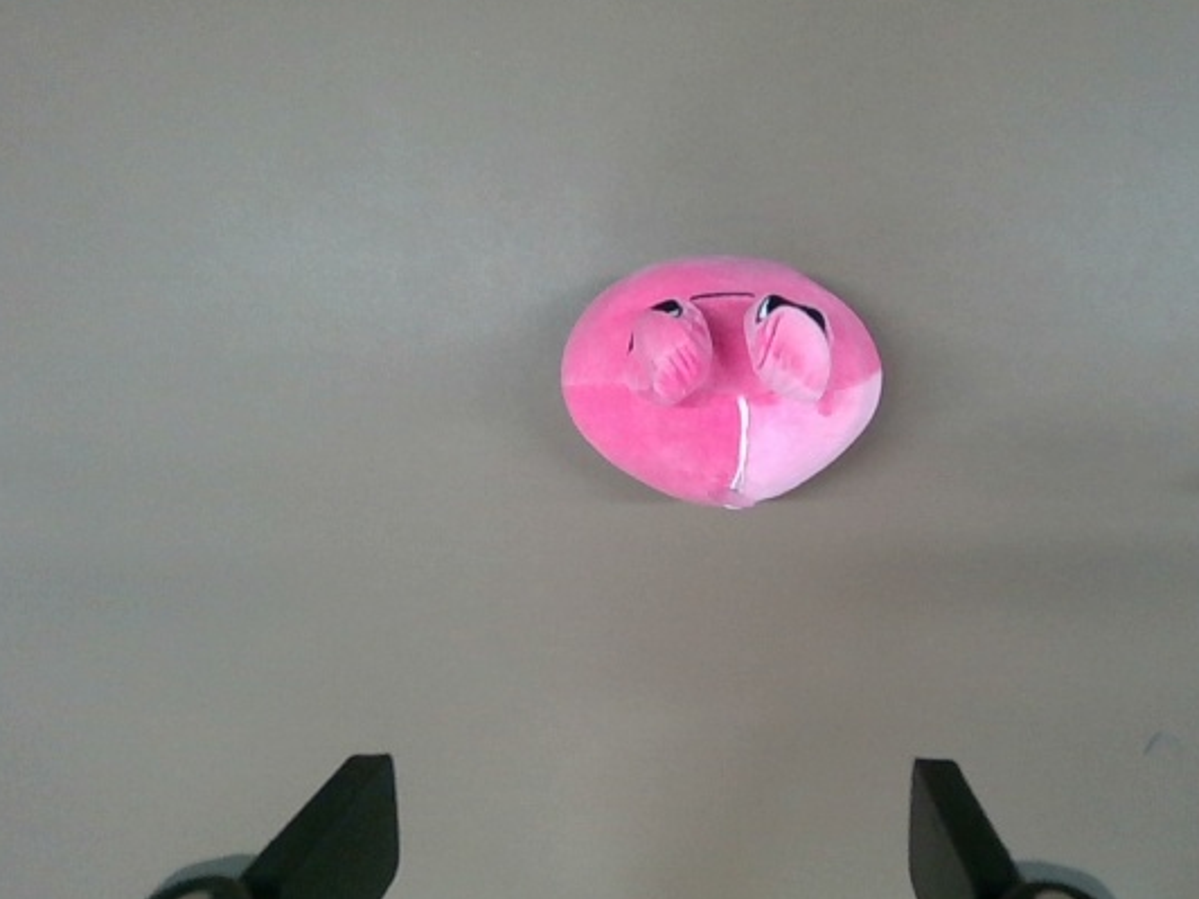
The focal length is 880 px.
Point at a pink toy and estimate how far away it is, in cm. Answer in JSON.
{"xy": [720, 377], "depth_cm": 46.3}
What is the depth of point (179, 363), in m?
0.616
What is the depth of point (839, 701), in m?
0.640
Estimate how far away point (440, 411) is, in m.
0.615
